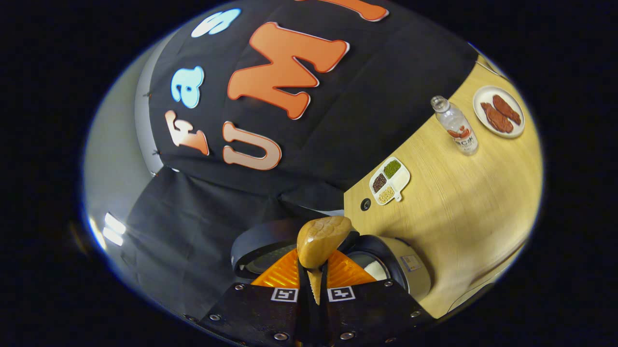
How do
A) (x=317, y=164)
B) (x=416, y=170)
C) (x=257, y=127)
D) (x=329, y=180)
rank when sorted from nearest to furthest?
(x=416, y=170) → (x=257, y=127) → (x=317, y=164) → (x=329, y=180)

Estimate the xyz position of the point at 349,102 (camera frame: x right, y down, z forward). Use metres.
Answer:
(0.133, -0.278, 0.451)

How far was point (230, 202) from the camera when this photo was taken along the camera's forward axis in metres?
0.88

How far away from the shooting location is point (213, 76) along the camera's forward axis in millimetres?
369

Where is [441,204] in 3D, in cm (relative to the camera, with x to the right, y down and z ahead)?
(33.6, 8.1, 28.2)

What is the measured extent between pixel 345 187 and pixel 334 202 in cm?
13.7

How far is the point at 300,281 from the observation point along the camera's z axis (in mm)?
78

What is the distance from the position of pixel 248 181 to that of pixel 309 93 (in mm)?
673

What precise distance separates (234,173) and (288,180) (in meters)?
0.32

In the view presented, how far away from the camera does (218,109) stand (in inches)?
19.49

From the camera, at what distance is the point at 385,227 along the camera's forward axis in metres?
0.45

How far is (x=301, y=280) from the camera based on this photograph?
0.262 ft

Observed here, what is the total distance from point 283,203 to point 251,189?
0.758 feet

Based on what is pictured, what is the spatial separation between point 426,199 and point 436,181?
0.207 ft

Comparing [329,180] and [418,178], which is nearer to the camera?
[418,178]

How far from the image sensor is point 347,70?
0.35 metres

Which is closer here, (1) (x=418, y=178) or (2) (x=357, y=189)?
(1) (x=418, y=178)

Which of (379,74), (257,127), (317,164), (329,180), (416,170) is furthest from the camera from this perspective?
(329,180)

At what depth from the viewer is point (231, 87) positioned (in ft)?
1.36

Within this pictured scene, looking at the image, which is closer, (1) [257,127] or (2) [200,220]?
(1) [257,127]

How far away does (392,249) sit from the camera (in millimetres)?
218

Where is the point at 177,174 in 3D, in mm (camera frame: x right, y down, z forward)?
(-909, -13, 770)

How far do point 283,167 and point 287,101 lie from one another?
1.276 ft
